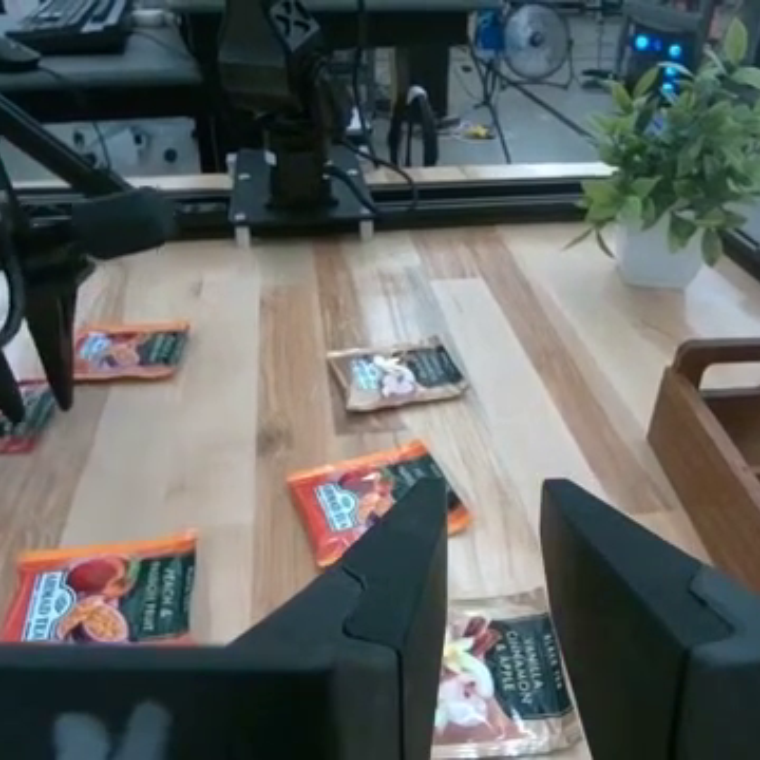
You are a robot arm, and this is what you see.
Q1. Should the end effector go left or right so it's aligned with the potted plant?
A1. right

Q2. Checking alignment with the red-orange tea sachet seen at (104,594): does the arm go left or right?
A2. left

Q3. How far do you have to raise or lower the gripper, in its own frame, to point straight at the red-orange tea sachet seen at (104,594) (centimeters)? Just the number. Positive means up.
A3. -12.7

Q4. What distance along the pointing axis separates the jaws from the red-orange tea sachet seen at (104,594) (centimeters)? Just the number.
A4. 14.1

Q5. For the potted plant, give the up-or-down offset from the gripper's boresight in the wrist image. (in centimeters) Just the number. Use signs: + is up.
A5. +4.9

